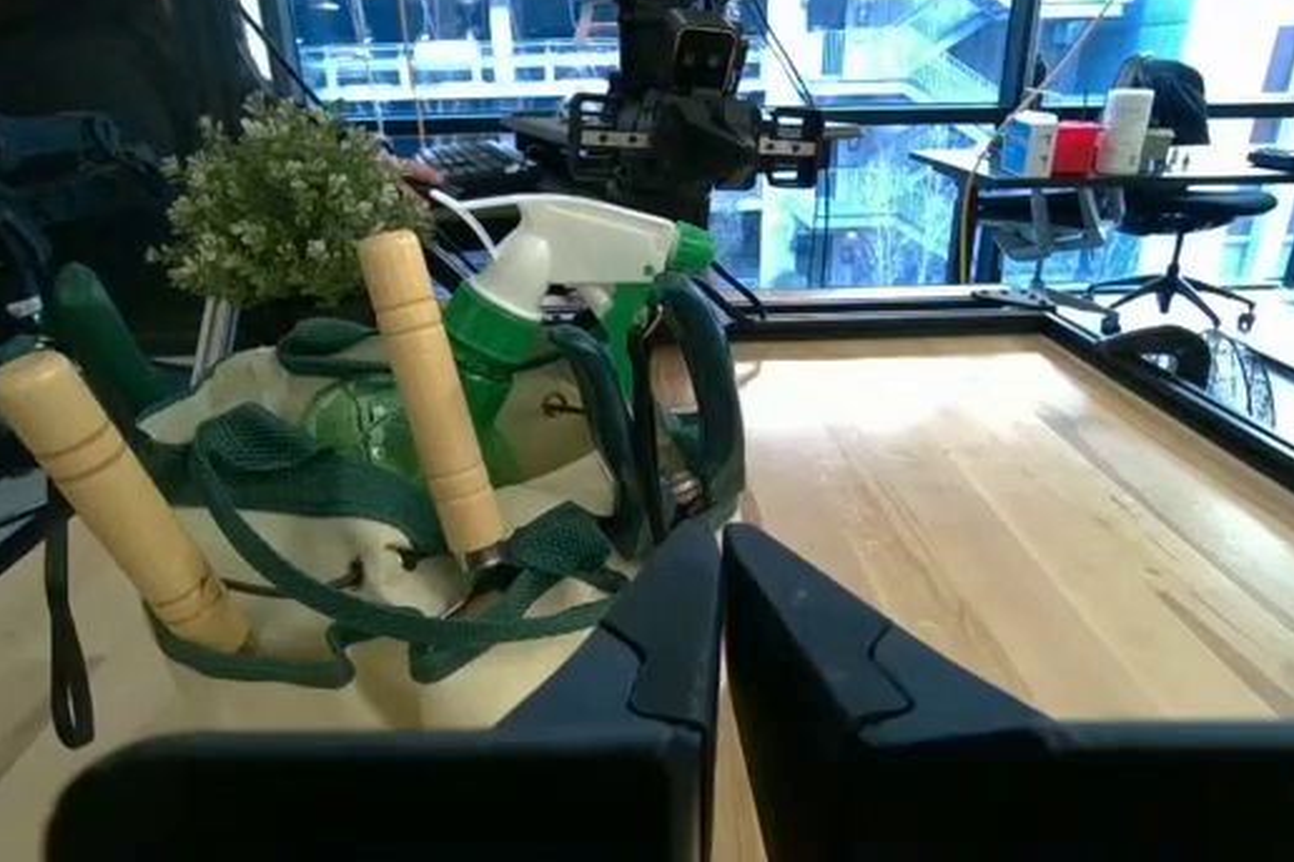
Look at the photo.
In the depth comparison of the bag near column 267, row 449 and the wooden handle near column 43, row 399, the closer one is the wooden handle.
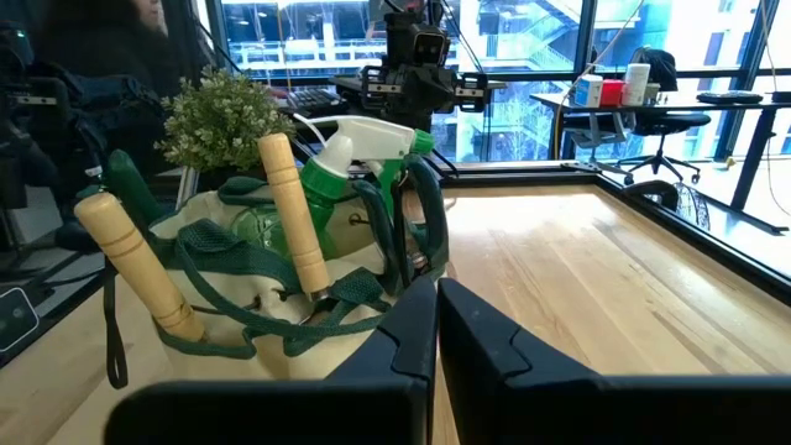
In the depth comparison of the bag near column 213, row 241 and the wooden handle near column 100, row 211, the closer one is the wooden handle.
